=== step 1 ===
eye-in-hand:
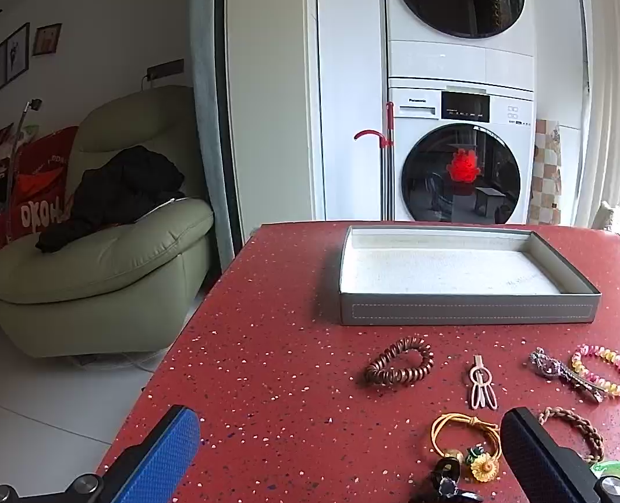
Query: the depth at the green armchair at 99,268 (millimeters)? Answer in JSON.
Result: {"estimate_mm": 951}
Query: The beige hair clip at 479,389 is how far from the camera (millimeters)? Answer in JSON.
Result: {"estimate_mm": 242}
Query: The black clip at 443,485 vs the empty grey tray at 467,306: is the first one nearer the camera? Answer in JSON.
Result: {"estimate": true}
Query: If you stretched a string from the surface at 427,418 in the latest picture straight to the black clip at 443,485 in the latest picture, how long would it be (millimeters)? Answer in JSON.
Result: {"estimate_mm": 72}
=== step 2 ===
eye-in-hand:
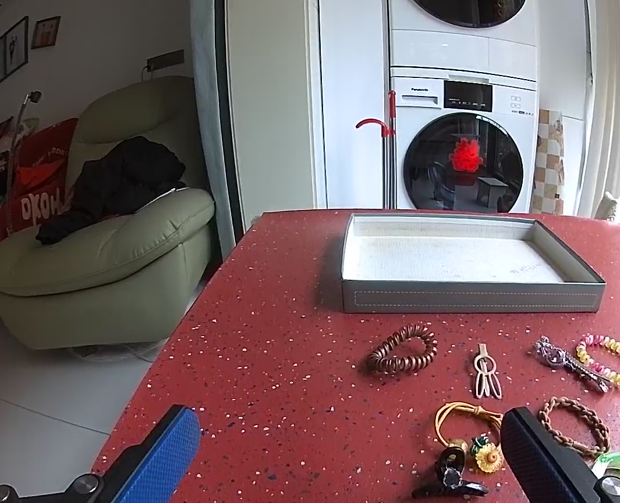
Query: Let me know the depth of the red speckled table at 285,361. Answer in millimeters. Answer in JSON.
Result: {"estimate_mm": 295}
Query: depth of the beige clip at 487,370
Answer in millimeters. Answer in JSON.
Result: {"estimate_mm": 252}
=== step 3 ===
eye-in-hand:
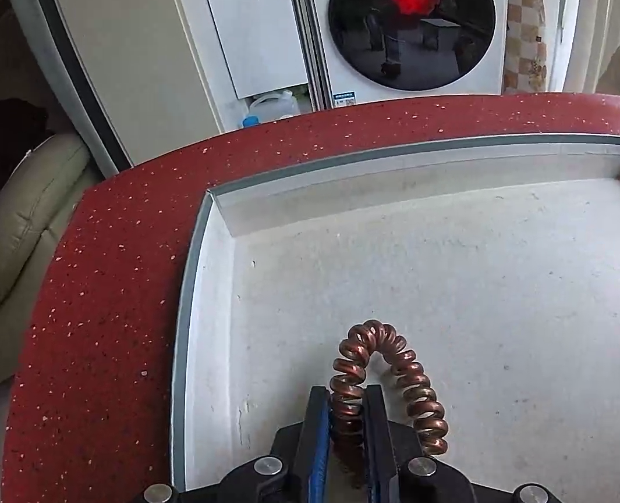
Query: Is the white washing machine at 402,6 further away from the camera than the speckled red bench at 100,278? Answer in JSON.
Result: {"estimate": true}
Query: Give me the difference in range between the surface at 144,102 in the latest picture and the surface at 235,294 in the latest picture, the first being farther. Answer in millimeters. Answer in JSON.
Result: {"estimate_mm": 552}
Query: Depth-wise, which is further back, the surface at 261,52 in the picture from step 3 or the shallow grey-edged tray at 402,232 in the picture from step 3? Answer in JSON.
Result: {"estimate": "surface at 261,52 in the picture from step 3"}
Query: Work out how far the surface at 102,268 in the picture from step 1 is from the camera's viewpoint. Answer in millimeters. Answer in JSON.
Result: {"estimate_mm": 950}
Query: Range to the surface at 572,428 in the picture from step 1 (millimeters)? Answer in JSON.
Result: {"estimate_mm": 189}
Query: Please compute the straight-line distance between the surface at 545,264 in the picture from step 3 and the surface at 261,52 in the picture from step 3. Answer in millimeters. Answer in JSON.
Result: {"estimate_mm": 1049}
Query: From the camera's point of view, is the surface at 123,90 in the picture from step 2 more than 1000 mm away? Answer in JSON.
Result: {"estimate": true}
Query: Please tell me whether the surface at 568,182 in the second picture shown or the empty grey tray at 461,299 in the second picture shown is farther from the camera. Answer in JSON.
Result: {"estimate": "surface at 568,182 in the second picture shown"}
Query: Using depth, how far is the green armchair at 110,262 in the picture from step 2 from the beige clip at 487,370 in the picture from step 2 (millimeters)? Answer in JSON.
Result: {"estimate_mm": 1012}
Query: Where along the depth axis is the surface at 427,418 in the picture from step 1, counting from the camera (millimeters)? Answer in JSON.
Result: {"estimate_mm": 229}
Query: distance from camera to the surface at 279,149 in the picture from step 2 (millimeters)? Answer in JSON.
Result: {"estimate_mm": 1135}
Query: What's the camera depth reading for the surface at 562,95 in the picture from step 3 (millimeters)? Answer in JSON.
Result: {"estimate_mm": 277}
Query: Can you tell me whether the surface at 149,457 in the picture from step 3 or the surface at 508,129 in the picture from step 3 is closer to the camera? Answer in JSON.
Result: {"estimate": "surface at 149,457 in the picture from step 3"}
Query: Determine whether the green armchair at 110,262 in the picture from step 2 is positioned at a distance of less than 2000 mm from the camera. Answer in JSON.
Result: {"estimate": true}
